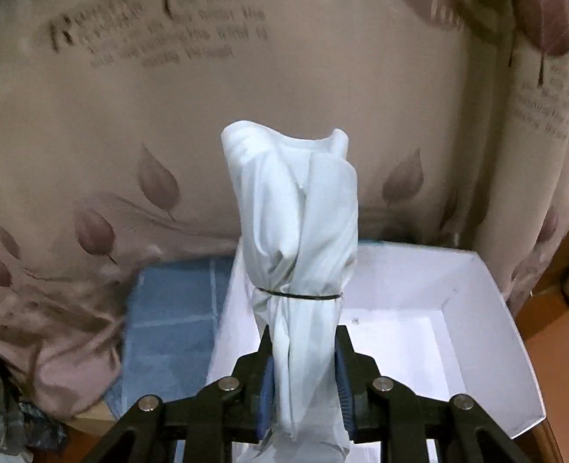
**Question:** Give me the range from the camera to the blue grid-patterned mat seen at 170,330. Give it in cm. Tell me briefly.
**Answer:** 31.4 cm from the camera.

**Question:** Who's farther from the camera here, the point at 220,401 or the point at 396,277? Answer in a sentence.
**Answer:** That's the point at 396,277.

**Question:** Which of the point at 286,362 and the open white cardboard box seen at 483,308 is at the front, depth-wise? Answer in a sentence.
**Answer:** The point at 286,362 is closer.

